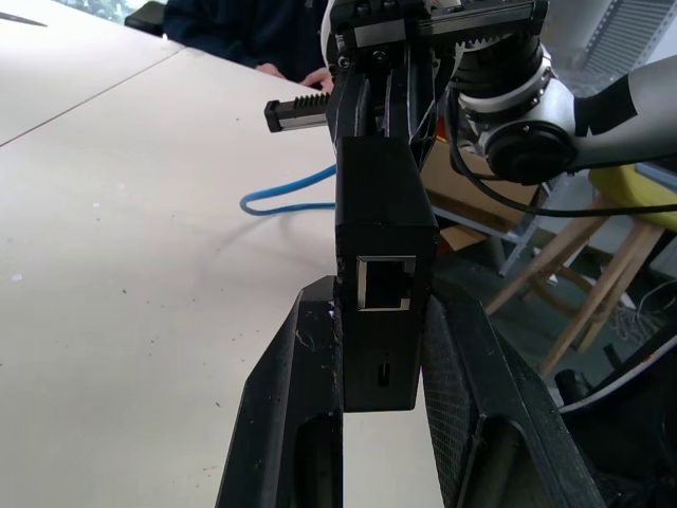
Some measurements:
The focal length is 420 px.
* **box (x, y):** 381,277
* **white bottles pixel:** Can't see any white bottles
